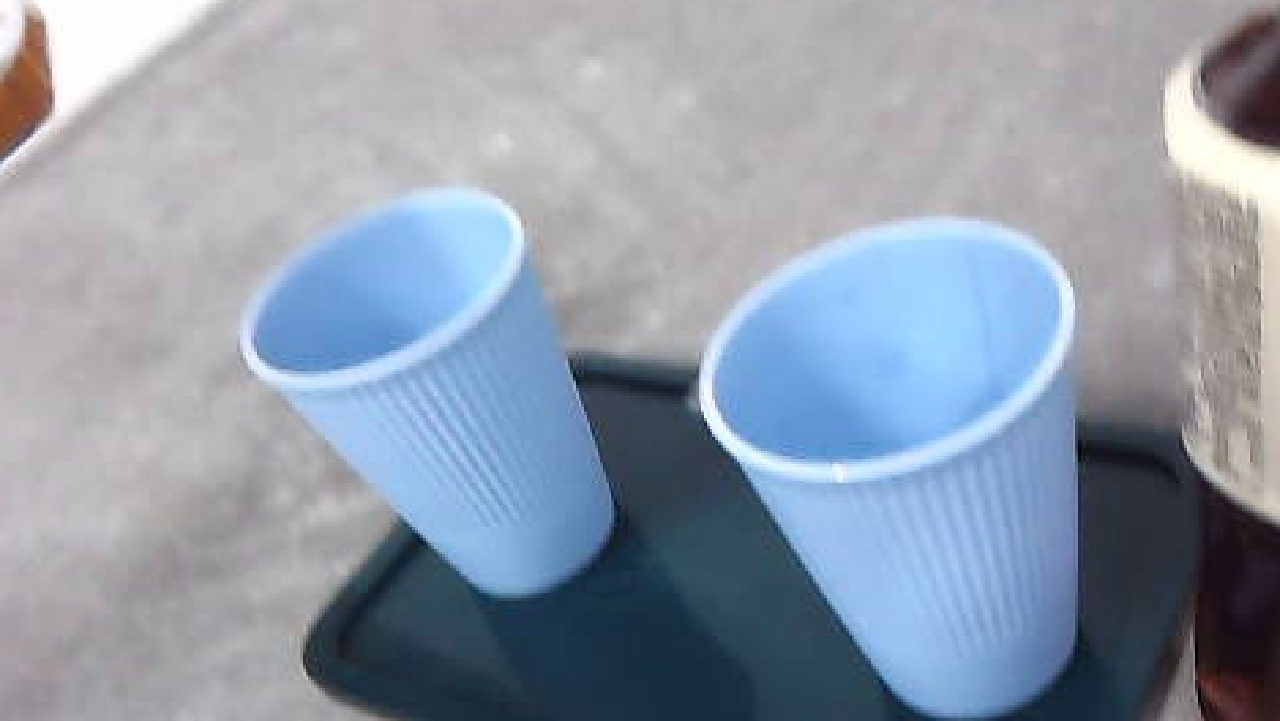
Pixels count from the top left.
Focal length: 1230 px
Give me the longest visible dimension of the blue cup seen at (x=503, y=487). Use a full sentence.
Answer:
Taking its longest dimension, the blue cup seen at (x=503, y=487) measures about 11.9 centimeters.
